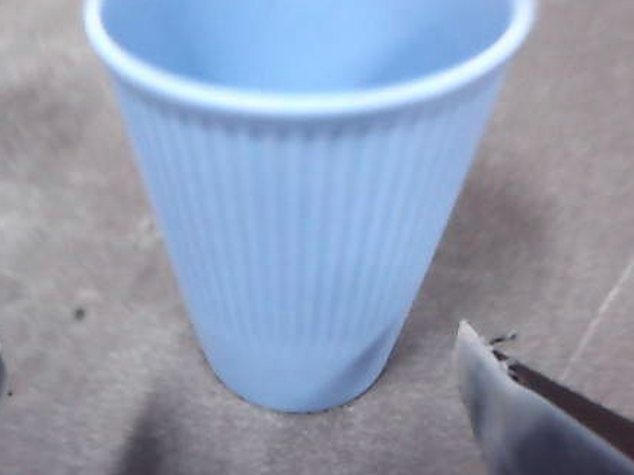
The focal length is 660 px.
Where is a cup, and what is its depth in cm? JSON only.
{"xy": [305, 59], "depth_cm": 17.3}
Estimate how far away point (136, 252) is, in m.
0.23
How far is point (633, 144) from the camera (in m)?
0.26
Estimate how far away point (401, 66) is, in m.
0.16
